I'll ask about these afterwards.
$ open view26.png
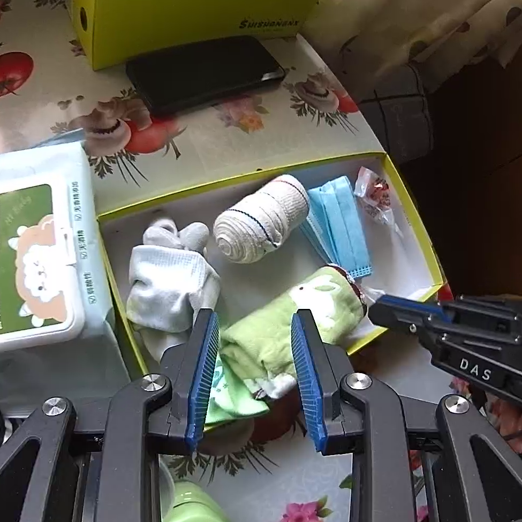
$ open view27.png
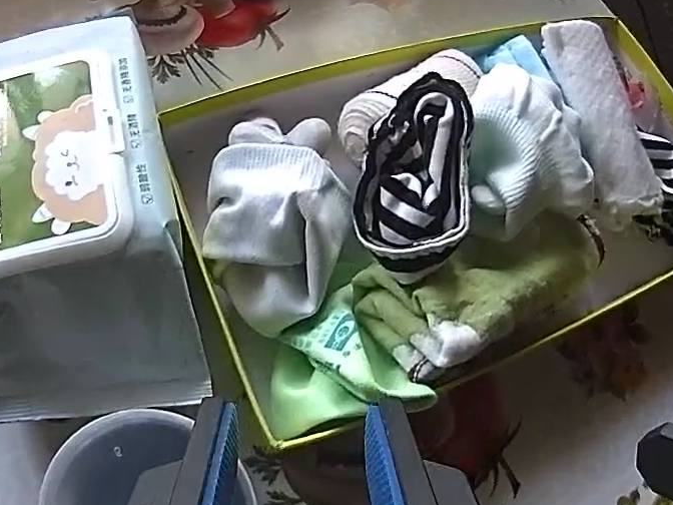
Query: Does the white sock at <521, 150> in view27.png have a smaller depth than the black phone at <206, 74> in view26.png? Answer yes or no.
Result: Yes
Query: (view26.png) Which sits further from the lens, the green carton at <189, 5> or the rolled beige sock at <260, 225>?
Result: The green carton
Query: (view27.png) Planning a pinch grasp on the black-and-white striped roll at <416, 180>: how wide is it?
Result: ~0.040 metres
